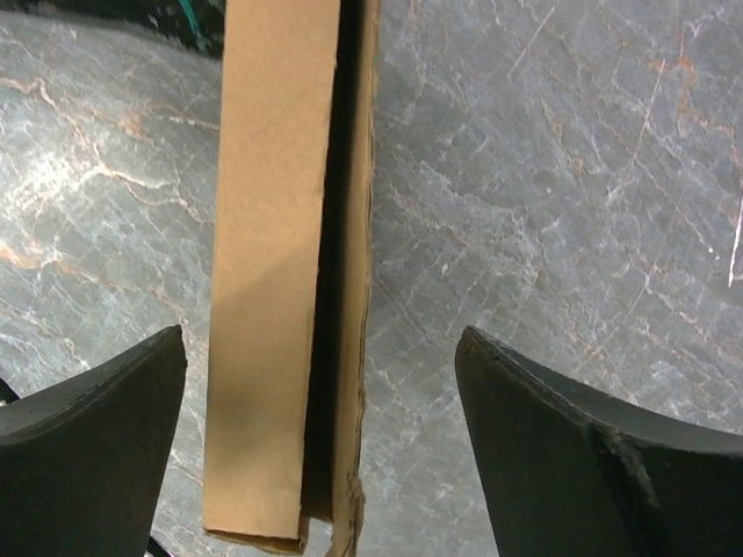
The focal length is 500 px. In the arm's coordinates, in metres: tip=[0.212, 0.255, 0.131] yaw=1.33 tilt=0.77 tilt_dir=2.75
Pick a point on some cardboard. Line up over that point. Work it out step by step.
Cardboard: at (291, 273)
Spot straight below the gripper: (319, 336)
Gap right in the image ≈ -0.009 m
Gap up in the image ≈ 0.020 m
Image right, in the arm's axes = (cos(yaw), sin(yaw)) = (cos(1.33), sin(1.33)) = (0.238, 0.971)
Image up, in the arm's axes = (-sin(yaw), cos(yaw)) = (-0.971, 0.238)
Move = gap right × image right + gap up × image up = -0.009 × (0.238, 0.971) + 0.020 × (-0.971, 0.238) = (-0.022, -0.004) m
Goal = tip + move = (0.212, 0.255) + (-0.022, -0.004) = (0.190, 0.251) m
Distance to move = √((-0.022)² + (-0.004)²) = 0.022 m
Lined up to begin with (within 0.02 m)? 0.022 ≥ 0.02, so no
